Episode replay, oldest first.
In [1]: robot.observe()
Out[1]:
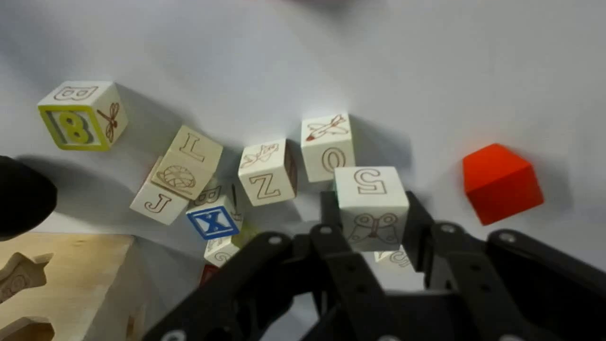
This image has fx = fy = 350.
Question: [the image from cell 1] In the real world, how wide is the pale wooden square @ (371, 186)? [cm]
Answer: 3.0 centimeters.

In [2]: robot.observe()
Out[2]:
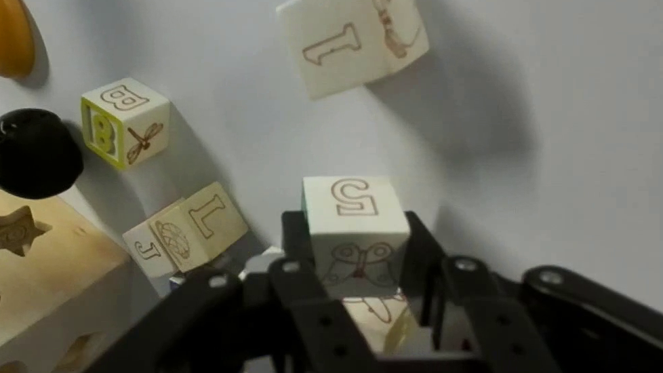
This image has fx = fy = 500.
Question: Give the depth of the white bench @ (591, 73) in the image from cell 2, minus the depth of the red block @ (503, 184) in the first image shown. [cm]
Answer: -8.1 centimeters.

